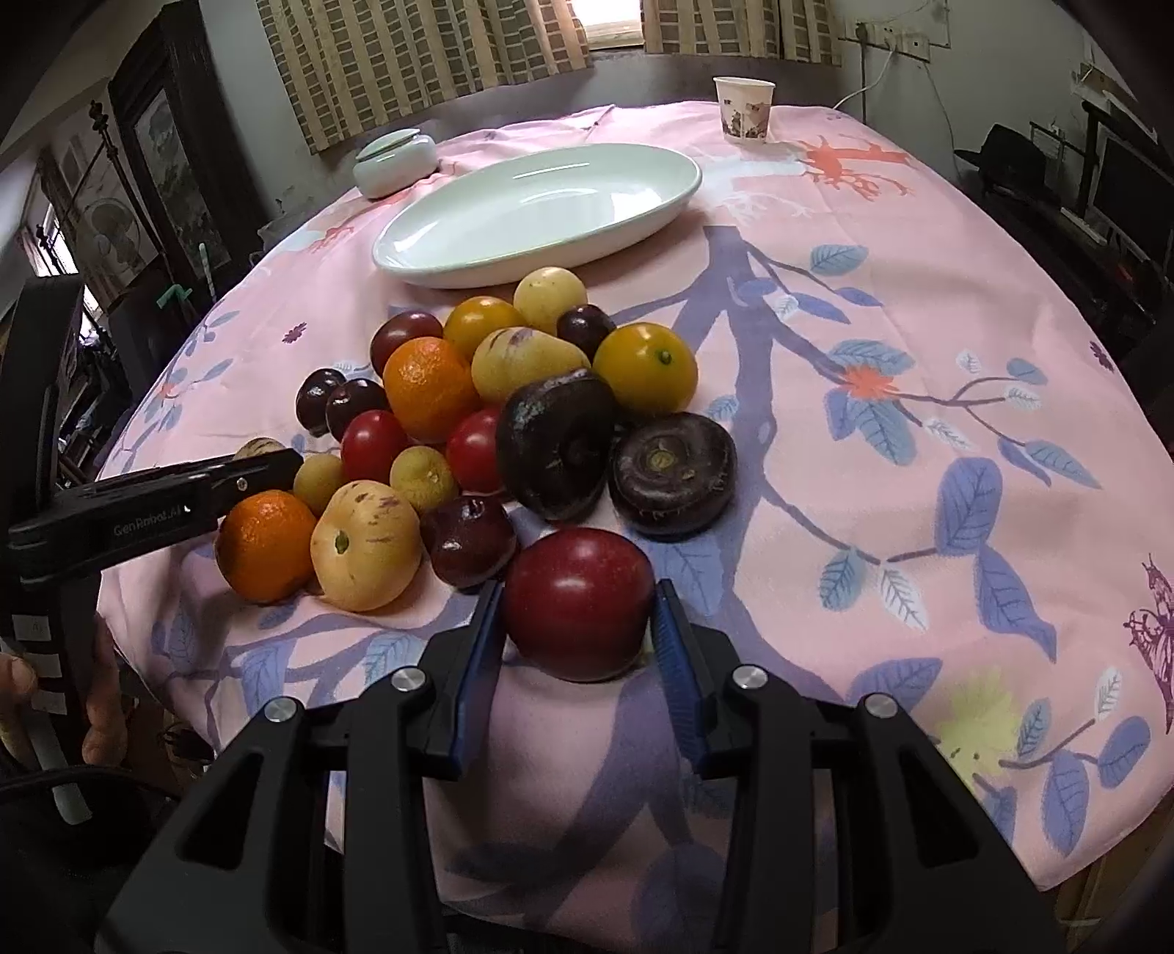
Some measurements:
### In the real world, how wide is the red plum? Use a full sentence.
The red plum measures 1.4 inches across.

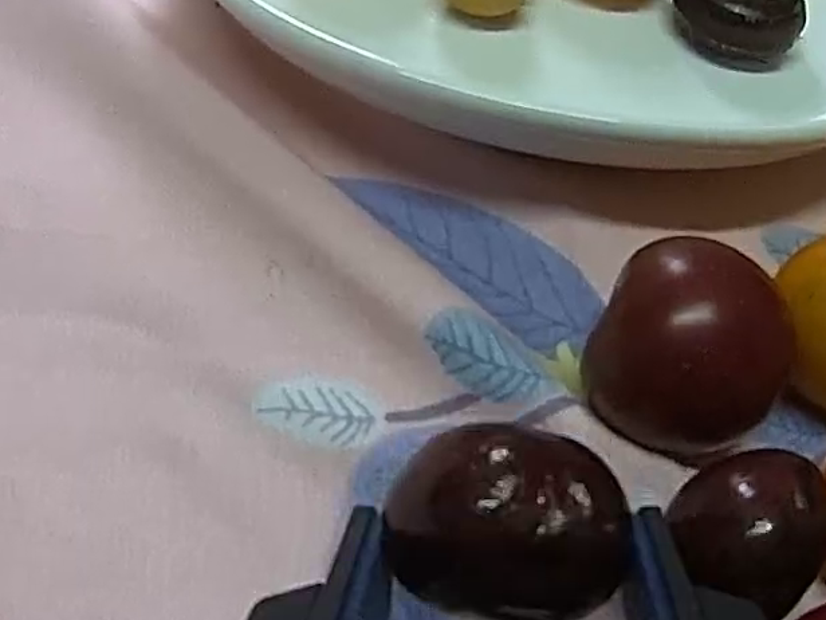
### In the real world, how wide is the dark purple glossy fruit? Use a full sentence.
The dark purple glossy fruit measures 1.3 inches across.

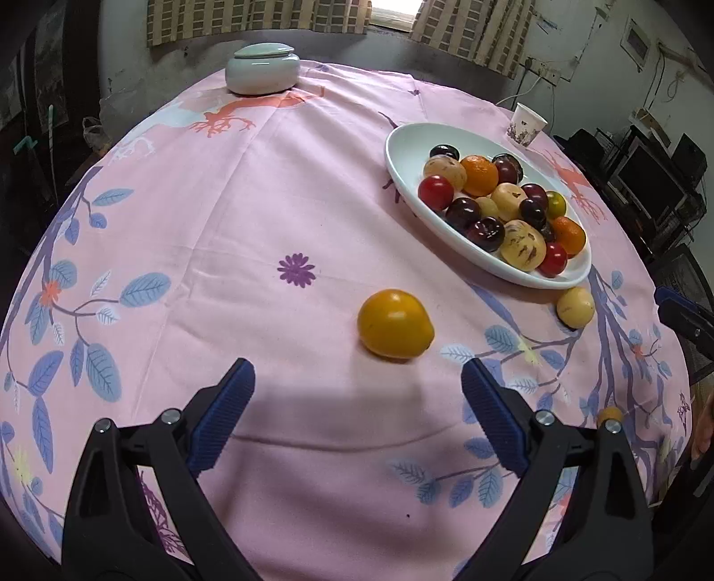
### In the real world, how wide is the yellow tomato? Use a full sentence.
The yellow tomato measures 1.5 inches across.

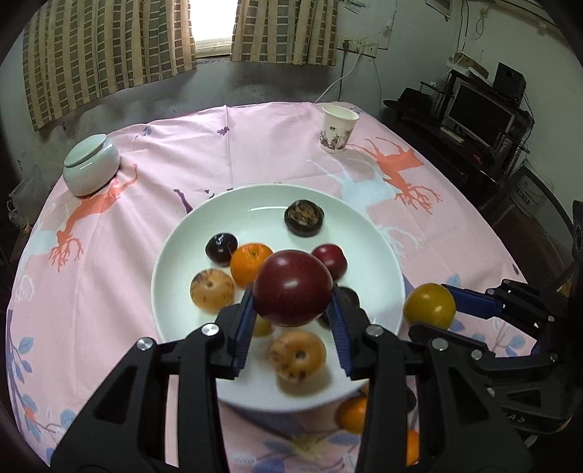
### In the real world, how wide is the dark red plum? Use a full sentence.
The dark red plum measures 1.4 inches across.

